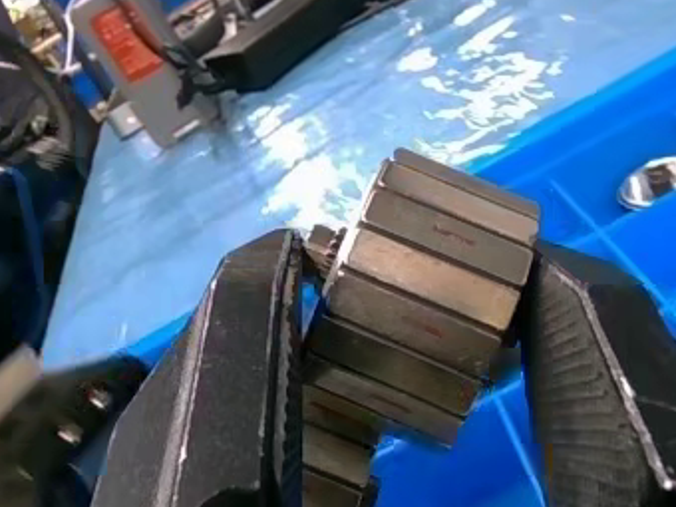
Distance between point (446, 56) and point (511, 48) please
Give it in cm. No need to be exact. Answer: 8 centimetres
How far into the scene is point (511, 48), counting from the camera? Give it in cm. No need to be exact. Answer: 53 centimetres
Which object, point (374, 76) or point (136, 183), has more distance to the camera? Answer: Point (136, 183)
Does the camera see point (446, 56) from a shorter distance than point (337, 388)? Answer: No
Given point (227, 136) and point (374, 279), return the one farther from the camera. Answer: Point (227, 136)
